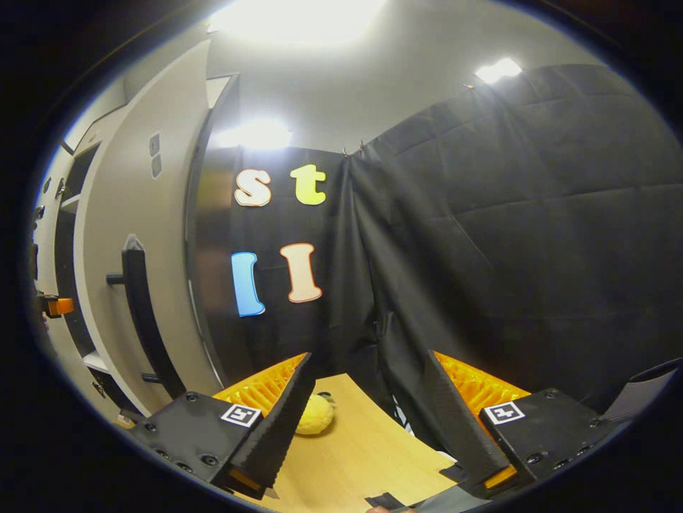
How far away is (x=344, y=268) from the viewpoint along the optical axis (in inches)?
44.09

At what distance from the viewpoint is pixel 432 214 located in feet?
2.351

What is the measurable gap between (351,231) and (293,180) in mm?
434

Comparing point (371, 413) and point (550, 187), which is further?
point (371, 413)

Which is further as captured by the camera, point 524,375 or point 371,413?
point 371,413

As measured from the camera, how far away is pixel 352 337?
1023 millimetres

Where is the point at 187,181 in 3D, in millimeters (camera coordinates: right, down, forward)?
(-226, -122, 254)

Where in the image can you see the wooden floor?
(354, 457)

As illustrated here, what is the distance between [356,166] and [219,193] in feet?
3.236

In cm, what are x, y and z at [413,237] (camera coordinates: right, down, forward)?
(26.7, -8.2, 81.5)

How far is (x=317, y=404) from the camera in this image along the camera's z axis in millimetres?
497

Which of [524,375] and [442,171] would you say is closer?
[524,375]

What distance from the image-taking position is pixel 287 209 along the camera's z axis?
1057mm

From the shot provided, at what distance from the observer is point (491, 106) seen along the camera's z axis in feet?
1.461

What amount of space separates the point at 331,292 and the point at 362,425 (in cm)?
72.4

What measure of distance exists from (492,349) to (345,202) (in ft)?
3.448

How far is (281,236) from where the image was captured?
101.0 centimetres

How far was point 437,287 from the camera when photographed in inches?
28.30
